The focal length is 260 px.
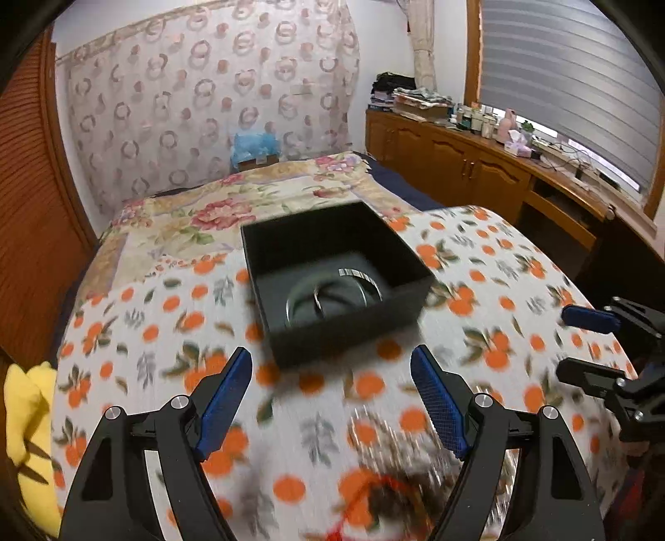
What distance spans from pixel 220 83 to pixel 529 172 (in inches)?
79.29

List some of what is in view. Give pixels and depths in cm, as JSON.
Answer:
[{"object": "orange-print cloth", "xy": [478, 266], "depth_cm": 27.4}]

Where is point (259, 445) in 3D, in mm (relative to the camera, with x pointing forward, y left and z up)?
(144, 50, -111)

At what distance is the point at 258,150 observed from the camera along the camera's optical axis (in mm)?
1680

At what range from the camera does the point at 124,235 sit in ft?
2.655

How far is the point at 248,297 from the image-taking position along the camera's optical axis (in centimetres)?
23.9

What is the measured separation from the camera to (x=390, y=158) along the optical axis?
1.865 metres

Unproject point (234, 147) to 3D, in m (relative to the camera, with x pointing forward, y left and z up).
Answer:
(1.674, 0.756, 1.046)

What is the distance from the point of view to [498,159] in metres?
1.012

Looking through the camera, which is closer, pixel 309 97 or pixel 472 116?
pixel 472 116

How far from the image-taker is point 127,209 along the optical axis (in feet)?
3.122

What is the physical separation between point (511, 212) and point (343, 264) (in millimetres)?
1267

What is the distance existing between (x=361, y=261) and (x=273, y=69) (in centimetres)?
196.2

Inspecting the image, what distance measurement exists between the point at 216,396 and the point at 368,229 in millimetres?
219

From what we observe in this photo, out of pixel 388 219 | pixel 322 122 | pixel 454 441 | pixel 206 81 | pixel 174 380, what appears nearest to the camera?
pixel 454 441

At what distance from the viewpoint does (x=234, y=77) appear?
1295mm

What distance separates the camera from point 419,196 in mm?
1040
